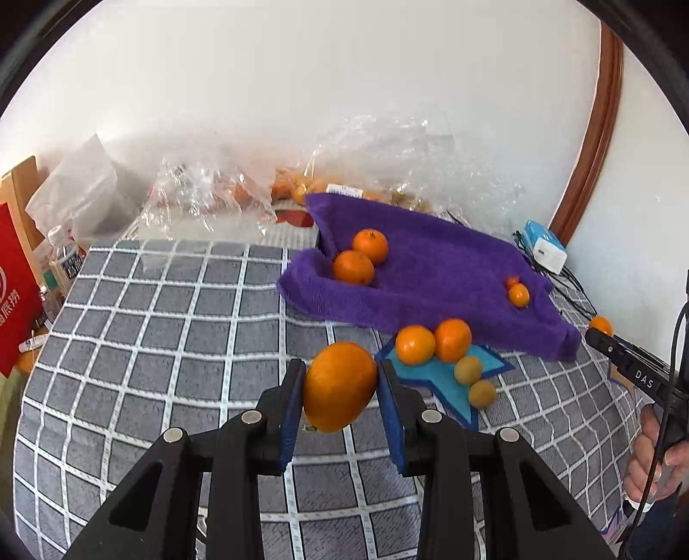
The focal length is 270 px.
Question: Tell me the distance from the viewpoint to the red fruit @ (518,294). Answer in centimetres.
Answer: 29.7 cm

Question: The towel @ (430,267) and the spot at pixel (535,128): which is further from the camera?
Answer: The spot at pixel (535,128)

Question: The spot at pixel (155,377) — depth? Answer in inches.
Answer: 6.2 in

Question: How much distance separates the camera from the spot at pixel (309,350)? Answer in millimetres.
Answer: 209 mm

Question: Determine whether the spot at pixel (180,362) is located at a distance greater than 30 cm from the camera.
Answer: Nope

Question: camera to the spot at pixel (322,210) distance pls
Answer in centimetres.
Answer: 31.3 cm

